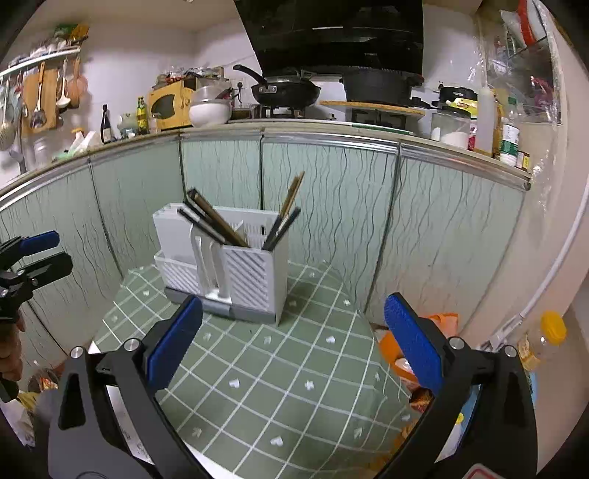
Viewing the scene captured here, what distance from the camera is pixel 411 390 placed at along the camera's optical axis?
1.492ft

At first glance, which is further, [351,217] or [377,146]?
[351,217]

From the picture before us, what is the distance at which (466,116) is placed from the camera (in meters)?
0.443

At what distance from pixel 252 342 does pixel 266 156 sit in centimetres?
59.6

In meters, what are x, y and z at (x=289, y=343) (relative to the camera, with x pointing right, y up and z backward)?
(-0.005, -0.181, -0.350)

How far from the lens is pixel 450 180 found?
1.638 feet

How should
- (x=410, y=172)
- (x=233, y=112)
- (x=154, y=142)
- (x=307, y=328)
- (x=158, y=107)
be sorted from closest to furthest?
(x=307, y=328), (x=410, y=172), (x=154, y=142), (x=233, y=112), (x=158, y=107)

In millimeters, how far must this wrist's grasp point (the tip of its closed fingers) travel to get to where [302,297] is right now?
335

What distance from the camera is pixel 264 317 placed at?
36.8cm

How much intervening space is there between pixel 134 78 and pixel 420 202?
166.6 centimetres

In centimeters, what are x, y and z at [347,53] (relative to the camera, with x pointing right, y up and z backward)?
(27.2, 89.2, -82.1)

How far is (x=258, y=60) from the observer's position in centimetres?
100.9

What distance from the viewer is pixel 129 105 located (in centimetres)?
96.2

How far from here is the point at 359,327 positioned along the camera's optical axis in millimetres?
380

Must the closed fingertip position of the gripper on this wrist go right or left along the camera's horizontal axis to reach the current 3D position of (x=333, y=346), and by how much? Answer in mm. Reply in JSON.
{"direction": "right", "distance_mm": 68}

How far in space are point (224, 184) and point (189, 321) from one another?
2.780ft

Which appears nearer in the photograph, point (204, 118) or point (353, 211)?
point (353, 211)

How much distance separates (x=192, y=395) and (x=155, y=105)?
4.910 feet

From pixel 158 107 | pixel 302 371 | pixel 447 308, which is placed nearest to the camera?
pixel 302 371

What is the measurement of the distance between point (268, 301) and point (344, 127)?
0.519m

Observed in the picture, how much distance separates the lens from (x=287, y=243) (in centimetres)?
36.9

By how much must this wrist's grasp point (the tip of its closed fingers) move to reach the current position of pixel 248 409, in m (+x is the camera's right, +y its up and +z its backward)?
(-0.061, -0.203, -0.111)

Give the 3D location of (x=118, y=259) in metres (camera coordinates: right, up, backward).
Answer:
(-0.716, -0.098, -0.730)

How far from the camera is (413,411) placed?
24.5 cm

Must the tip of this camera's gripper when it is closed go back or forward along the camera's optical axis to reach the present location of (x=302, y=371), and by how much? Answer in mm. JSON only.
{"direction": "forward", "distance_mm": 171}

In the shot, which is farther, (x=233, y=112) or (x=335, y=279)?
(x=233, y=112)

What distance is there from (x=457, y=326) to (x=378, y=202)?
0.493 m
